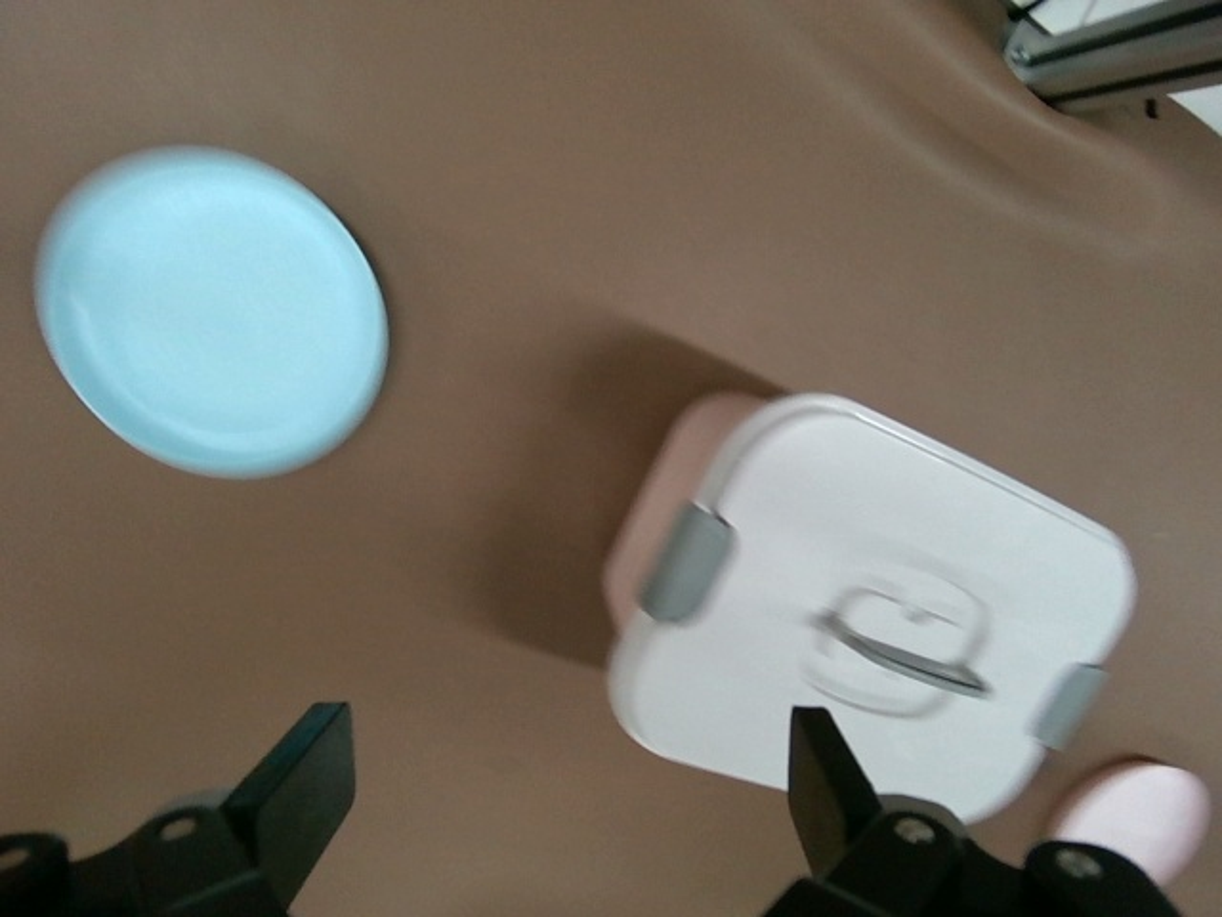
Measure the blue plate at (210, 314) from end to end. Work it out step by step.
Actual span: about 18.5 cm
Endpoints: (93, 411), (332, 212)
Span in the image = sqrt((332 - 93)^2 + (411 - 212)^2) = 311 px
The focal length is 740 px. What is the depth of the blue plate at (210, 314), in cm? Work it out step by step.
Depth = focal length * actual span / span in the image = 740 * 18.5 / 311 = 44.0 cm
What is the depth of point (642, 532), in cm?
50.2
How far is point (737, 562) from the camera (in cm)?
41.3
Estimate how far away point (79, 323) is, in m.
0.428
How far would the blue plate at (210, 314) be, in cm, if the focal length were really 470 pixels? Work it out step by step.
Depth = focal length * actual span / span in the image = 470 * 18.5 / 311 = 28.0 cm
